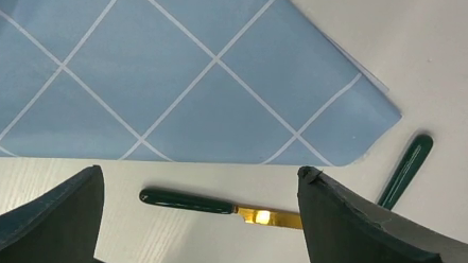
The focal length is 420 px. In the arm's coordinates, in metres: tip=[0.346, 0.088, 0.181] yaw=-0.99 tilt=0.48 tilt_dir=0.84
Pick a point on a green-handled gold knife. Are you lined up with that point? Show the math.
Green-handled gold knife: at (152, 195)
Spot straight below the gripper: (232, 52)
Gap right in the picture ≈ -0.067 m
Gap up in the picture ≈ -0.129 m
Picture right, in the arm's axes = (cos(yaw), sin(yaw)) = (cos(-0.99), sin(-0.99)) = (0.549, -0.836)
Picture up, in the arm's axes = (-sin(yaw), cos(yaw)) = (0.836, 0.549)
Move = gap right * picture right + gap up * picture up = -0.067 * (0.549, -0.836) + (-0.129) * (0.836, 0.549) = (-0.145, -0.015) m
New position = tip + move = (0.346, 0.088) + (-0.145, -0.015) = (0.201, 0.073) m
Length of the move = sqrt((-0.145)^2 + (-0.015)^2) = 0.146 m
Lined up (within 0.02 m)? 0.146 >= 0.02, so no
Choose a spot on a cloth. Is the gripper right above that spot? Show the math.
Cloth: at (59, 13)
Spot straight below the gripper: (232, 52)
Gap right in the picture ≈ -0.129 m
Gap up in the picture ≈ 0.026 m
Picture right, in the arm's axes = (cos(yaw), sin(yaw)) = (cos(-0.99), sin(-0.99)) = (0.549, -0.836)
Picture up, in the arm's axes = (-sin(yaw), cos(yaw)) = (0.836, 0.549)
Move = gap right * picture right + gap up * picture up = -0.129 * (0.549, -0.836) + 0.026 * (0.836, 0.549) = (-0.049, 0.122) m
New position = tip + move = (0.346, 0.088) + (-0.049, 0.122) = (0.297, 0.210) m
Length of the move = sqrt((-0.049)^2 + 0.122^2) = 0.131 m
Lined up (within 0.02 m)? 0.131 >= 0.02, so no
